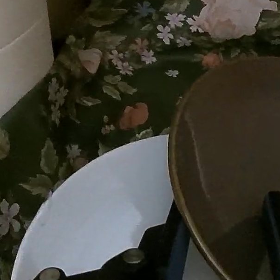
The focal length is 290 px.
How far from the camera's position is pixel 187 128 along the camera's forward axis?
13.5cm

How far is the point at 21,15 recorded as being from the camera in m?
0.105

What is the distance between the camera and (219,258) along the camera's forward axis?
94 millimetres

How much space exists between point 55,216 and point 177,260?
68 millimetres

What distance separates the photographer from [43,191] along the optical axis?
0.146m

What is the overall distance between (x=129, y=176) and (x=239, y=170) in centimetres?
5.6

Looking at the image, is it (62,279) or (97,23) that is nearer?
(62,279)

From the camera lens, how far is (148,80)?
0.223m

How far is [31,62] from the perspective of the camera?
0.124 m

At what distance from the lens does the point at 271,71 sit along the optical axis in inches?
6.83

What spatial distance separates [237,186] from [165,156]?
47 mm

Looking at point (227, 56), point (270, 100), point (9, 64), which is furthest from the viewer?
point (227, 56)

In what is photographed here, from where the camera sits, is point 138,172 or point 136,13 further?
point 136,13

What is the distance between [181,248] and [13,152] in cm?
8.6

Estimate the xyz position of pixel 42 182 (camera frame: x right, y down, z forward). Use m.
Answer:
(-0.053, 0.022, 0.145)

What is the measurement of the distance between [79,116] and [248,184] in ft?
0.384

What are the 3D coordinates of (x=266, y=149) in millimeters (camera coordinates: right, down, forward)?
(69, 6, 145)

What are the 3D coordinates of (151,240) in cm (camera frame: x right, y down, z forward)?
(0.3, 3.4, 9.3)

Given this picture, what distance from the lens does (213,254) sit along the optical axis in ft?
0.306

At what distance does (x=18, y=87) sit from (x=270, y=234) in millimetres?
122

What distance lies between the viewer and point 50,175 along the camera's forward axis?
0.149m

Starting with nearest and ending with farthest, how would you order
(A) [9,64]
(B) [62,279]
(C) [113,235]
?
(B) [62,279]
(A) [9,64]
(C) [113,235]

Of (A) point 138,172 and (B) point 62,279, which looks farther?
(A) point 138,172
